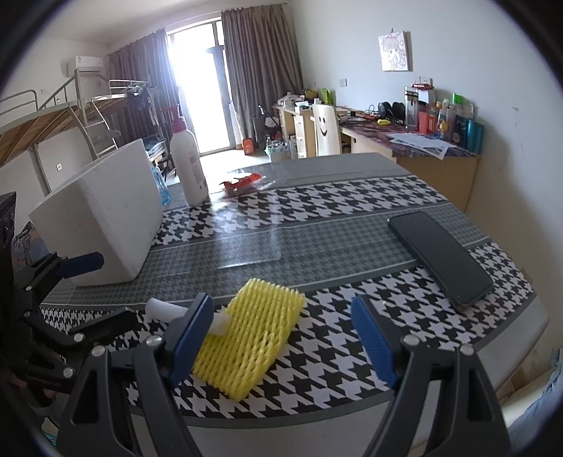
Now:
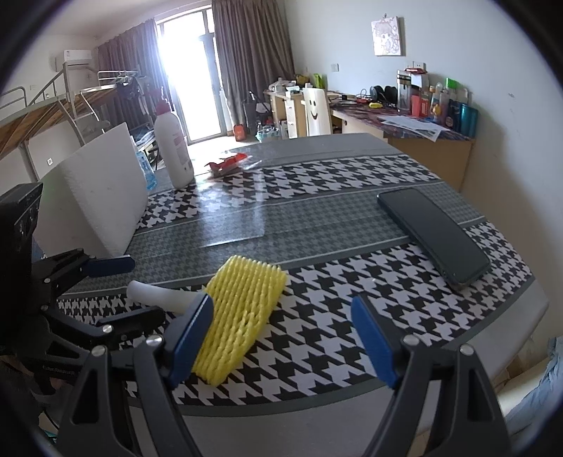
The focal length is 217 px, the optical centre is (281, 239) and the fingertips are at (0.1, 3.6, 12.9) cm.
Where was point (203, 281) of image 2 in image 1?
[223, 301]
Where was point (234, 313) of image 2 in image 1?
[255, 333]
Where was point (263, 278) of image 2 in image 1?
[282, 301]
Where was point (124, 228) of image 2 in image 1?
[140, 245]
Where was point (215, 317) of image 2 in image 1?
[236, 336]
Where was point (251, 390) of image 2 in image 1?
[270, 404]
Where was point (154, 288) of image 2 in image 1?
[173, 306]
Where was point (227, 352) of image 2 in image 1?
[250, 370]
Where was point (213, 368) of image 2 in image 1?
[237, 384]
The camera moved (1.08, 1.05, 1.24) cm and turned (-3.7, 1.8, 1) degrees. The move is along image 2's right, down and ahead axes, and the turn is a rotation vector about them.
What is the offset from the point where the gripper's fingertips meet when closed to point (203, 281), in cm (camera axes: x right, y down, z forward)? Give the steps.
Same point in image 1: (223, 301)
Lens distortion: small
Corrected for the turn = (223, 301) rotated by (3.7, -1.8, -1) degrees = (218, 288)
Shift in x = 218 - 203 = 15 px
Pixels from centre = 218 - 281 = -63 px
Depth = (focal length * move right - pixels from centre * move ahead) / shift = (217 * 1.08 - (-63) * 1.24) / 15 = (234.36 - (-78.12)) / 15 = 312.48 / 15 = 20.8 cm
Right of the camera: about -8.0 cm
Down from the camera: about 4.3 cm
From the fingertips = (right, down, depth) - fingertips = (-8.0, 4.3, 20.8) - (0.1, 3.6, 12.9) = (-8.1, 0.7, 7.9) cm
Is that point where the fingertips would close? no
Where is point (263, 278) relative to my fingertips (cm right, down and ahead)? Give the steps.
Same point in image 1: (282, 301)
Lens distortion: small
Corrected for the turn = (282, 301) rotated by (3.7, -1.8, -1) degrees = (276, 286)
Shift in x = 276 - 263 = 13 px
Pixels from centre = 276 - 281 = -5 px
Depth = (focal length * move right - pixels from centre * move ahead) / shift = (217 * 1.08 - (-5) * 1.24) / 13 = (234.36 - (-6.2)) / 13 = 240.56 / 13 = 18.5 cm
Right of the camera = (x - centre x) * depth / focal length = (263 - 281) * 18.5 / 217 = -1.5 cm
Down from the camera = (y - centre y) * depth / focal length = (278 - 239) * 18.5 / 217 = 3.3 cm
From the fingertips = (right, down, depth) - fingertips = (-1.5, 3.3, 18.5) - (0.1, 3.6, 12.9) = (-1.6, -0.3, 5.6) cm
Is that point where the fingertips would close? no
